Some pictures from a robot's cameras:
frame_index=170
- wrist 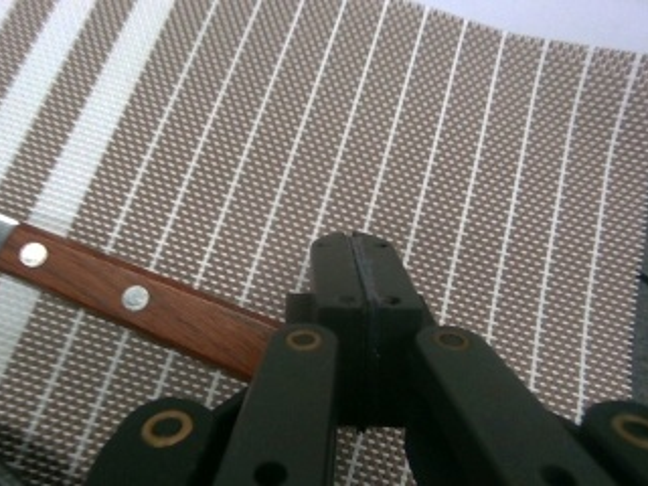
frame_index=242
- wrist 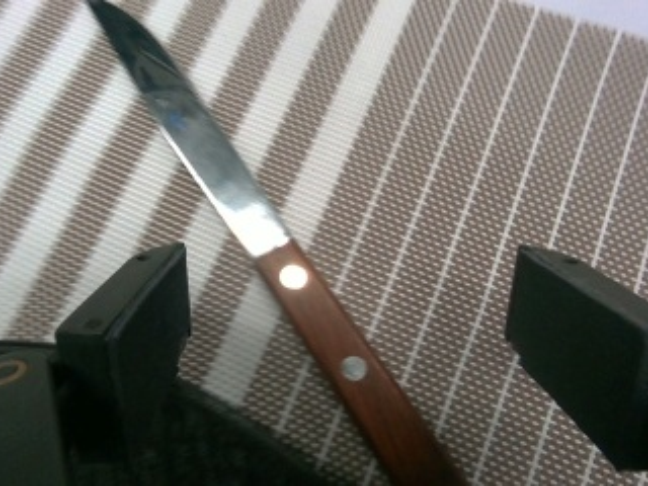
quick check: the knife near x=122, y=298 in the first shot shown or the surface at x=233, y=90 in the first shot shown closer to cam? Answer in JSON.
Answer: {"answer": "knife near x=122, y=298 in the first shot shown"}
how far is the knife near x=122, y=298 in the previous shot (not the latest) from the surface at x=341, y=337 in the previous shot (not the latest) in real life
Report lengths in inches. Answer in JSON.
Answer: {"answer_in": 2.3}
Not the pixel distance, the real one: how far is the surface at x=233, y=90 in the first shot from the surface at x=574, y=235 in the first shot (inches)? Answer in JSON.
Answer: {"answer_in": 4.3}
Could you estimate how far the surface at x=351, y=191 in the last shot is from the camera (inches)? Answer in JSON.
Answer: {"answer_in": 5.1}
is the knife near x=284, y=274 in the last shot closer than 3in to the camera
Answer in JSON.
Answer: {"answer": false}
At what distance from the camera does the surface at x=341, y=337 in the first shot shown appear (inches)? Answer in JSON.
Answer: {"answer_in": 3.0}
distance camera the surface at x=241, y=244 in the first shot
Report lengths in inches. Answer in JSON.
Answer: {"answer_in": 4.7}
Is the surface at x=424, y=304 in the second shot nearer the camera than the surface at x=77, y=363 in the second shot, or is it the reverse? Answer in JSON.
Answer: {"answer": "surface at x=77, y=363 in the second shot"}
